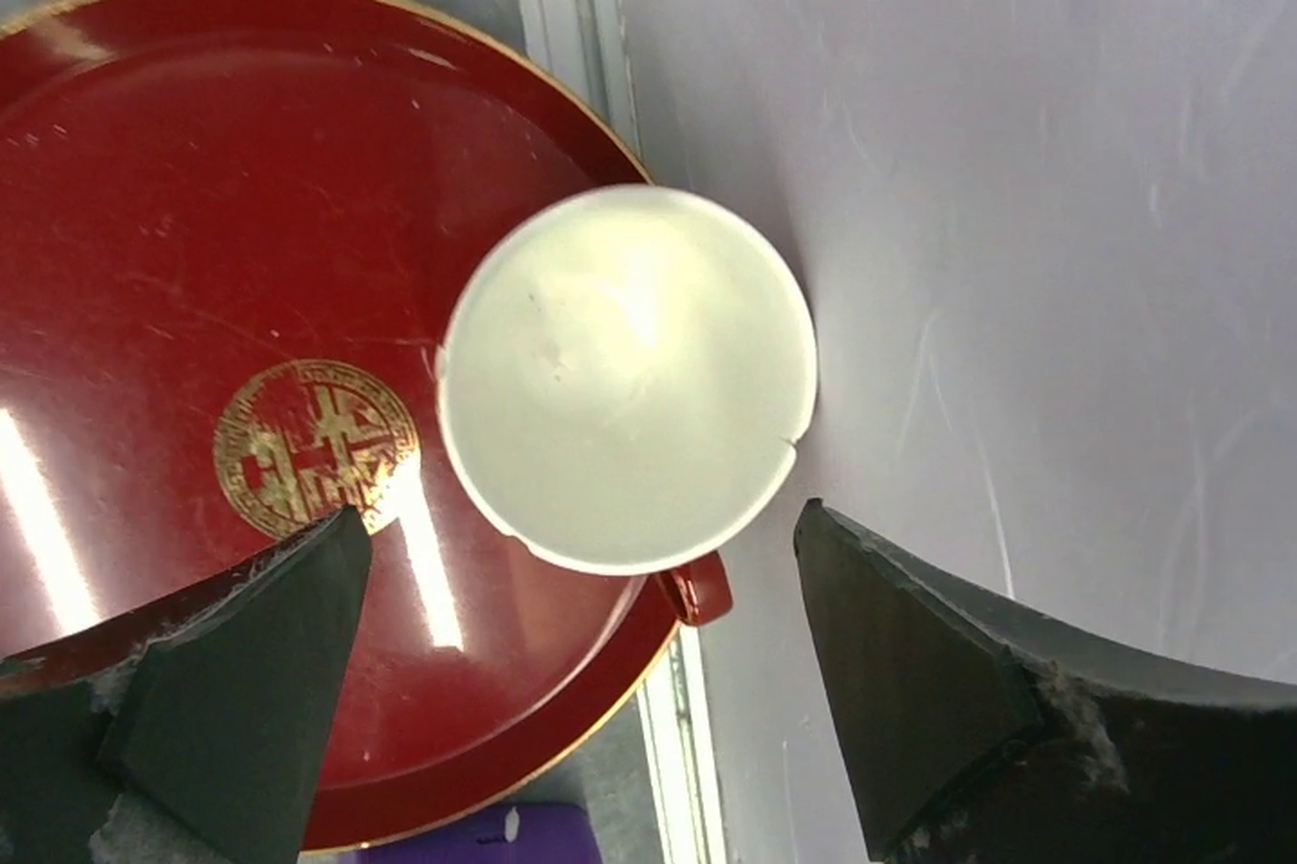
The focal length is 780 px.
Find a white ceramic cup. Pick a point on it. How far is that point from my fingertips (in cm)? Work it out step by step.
Where the fingertips would meet: at (581, 523), depth ≈ 15.0 cm
White ceramic cup: at (628, 365), depth ≈ 28.2 cm
Forward = object depth − fingertip depth = 28.2 − 15.0 = 13.2 cm
Right of the fingertips ≈ 1.6 cm
Down from the fingertips ≈ -4.2 cm
Distance = √(forward² + right² + down²) = √(13.2² + 1.6² + (-4.2)²) = 13.9 cm
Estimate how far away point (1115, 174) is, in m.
0.121
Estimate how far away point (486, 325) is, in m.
0.226
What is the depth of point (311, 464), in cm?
28.3
